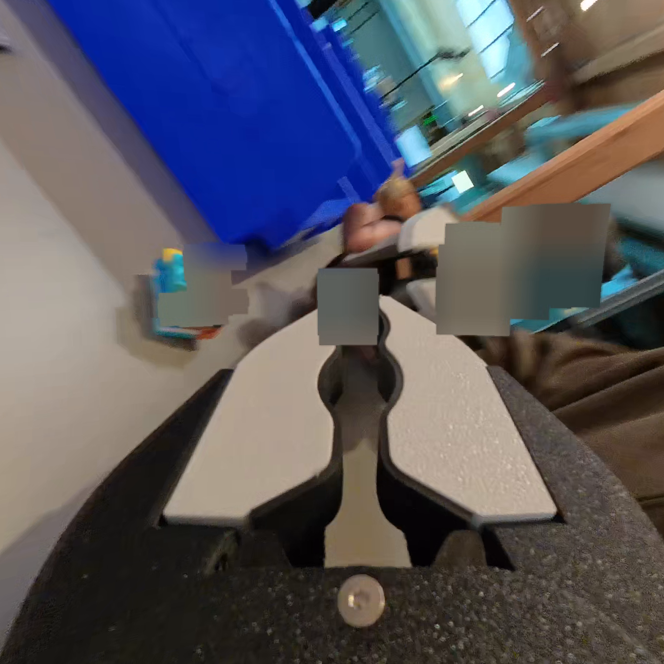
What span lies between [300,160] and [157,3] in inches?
3.98

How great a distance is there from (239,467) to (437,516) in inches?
1.41

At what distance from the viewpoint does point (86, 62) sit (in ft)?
0.75

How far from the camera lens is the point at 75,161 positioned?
184mm

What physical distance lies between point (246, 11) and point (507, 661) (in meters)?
0.25

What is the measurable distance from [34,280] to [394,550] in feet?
0.74

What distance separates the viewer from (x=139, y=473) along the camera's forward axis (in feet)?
0.24

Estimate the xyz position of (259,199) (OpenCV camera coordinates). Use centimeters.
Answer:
(-3.9, -7.5, 22.8)

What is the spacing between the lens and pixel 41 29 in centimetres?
21.1

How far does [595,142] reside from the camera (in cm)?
149.3

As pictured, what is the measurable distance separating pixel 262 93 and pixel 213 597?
0.22m

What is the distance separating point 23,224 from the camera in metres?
0.15

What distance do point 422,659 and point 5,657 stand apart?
2.00 inches

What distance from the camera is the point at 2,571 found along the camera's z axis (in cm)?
9.9

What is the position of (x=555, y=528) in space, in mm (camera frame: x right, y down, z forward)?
(36, 31, 59)

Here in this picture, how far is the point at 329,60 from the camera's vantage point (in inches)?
14.55

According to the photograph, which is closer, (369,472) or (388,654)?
(388,654)

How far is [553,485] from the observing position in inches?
2.55

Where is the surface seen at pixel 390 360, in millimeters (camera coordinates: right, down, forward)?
(15, 7, 97)
